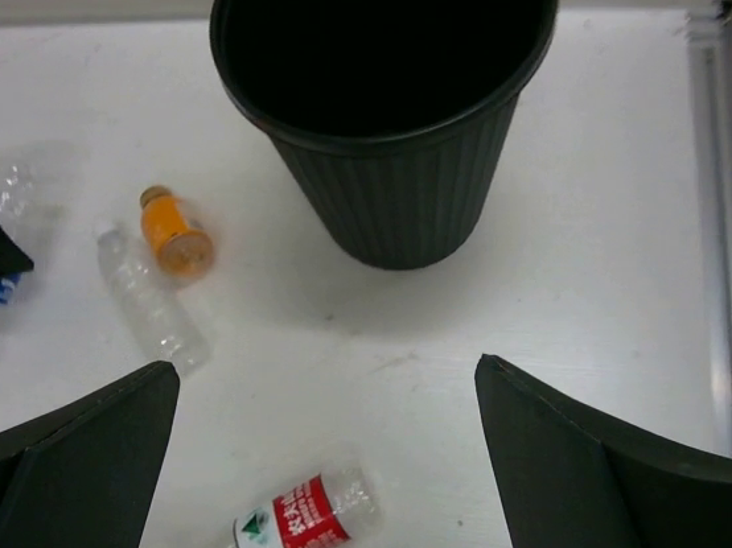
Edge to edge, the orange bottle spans 5.9 cm.
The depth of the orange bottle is 55.9 cm.
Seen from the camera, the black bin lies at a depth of 53.3 cm.
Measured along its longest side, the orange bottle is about 12.3 cm.
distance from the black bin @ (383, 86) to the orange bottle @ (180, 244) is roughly 27.0 cm
